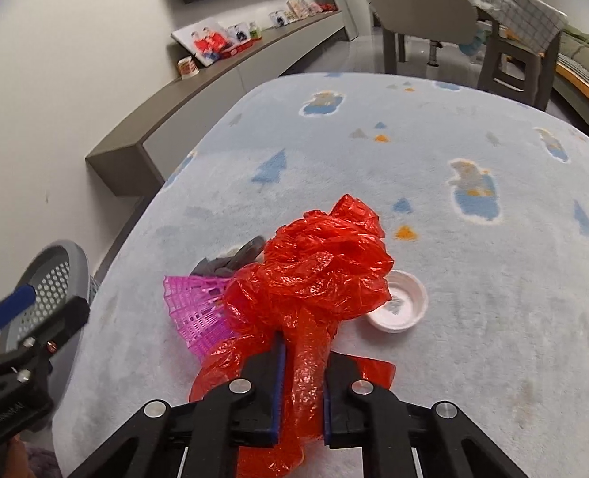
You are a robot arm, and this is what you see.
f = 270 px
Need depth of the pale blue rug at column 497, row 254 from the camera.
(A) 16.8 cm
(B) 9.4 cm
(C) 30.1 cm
A
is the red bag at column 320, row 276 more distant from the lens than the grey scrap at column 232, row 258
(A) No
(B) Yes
A
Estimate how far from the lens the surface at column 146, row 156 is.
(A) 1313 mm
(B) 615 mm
B
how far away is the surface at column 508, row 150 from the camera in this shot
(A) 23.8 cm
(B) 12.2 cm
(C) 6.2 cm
A
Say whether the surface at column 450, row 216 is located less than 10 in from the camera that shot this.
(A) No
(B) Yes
B
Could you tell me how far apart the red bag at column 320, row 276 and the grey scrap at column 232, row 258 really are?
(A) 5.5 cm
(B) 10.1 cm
B
